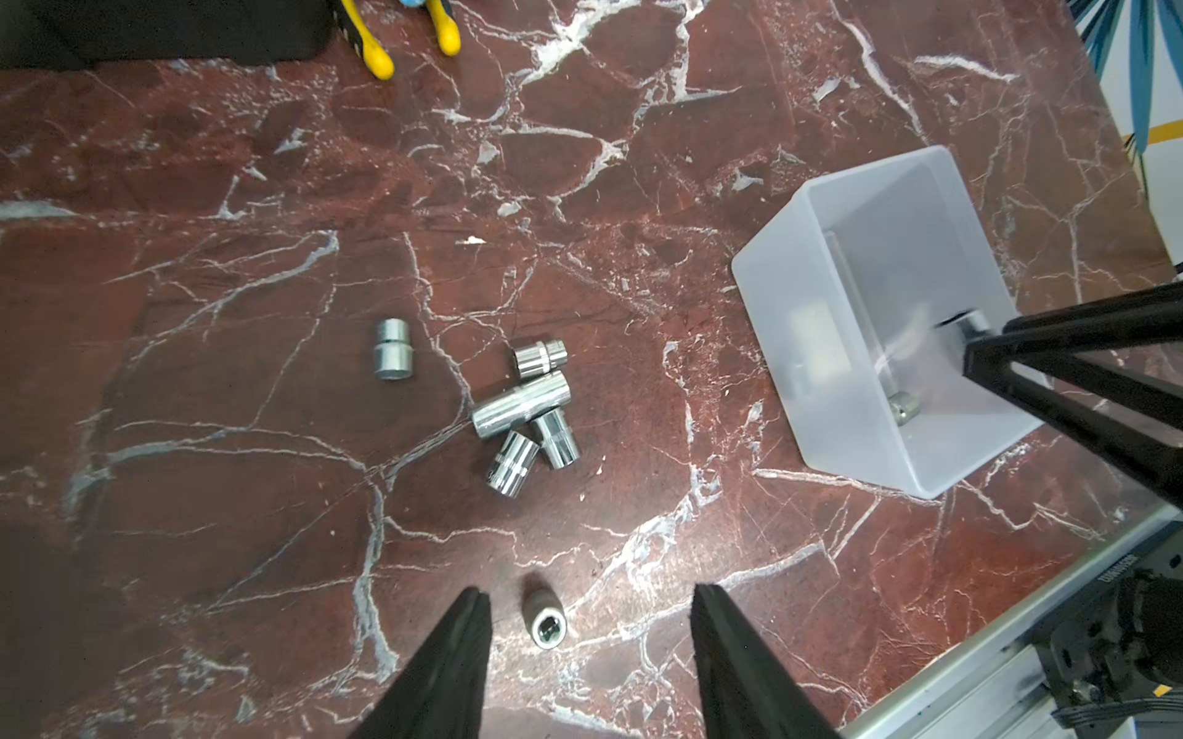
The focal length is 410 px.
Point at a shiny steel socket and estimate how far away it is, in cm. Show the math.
Pixel: (544, 393)
Endpoints: (474, 426), (567, 383)
Apparent size = √((567 − 474)² + (426 − 383)²) = 102 px
Physical size ≈ 4.7 cm
Depth = focal length × physical size ÷ apparent size = 410 × 4.7 ÷ 102 = 18.9 cm
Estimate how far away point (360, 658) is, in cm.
17.7
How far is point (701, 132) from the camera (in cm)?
27.0
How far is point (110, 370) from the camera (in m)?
0.169
